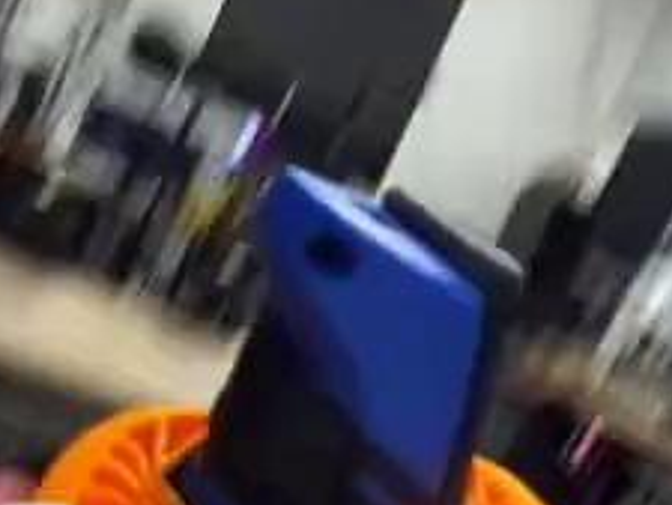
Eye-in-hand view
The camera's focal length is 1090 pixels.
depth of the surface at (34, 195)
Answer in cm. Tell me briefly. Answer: The surface at (34, 195) is at a depth of 344.8 centimeters.
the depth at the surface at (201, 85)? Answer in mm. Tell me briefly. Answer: The distance between the lens and the surface at (201, 85) is 5383 millimeters.
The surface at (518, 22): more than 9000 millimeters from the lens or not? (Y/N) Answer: N
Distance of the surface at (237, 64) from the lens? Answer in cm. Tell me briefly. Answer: The z-distance from the camera to the surface at (237, 64) is 538.6 centimeters.
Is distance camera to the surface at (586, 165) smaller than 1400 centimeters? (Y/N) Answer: Y
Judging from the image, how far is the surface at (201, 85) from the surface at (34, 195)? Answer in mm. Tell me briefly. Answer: The estimated distance from the surface at (34, 195) to the surface at (201, 85) is 2058 millimeters.
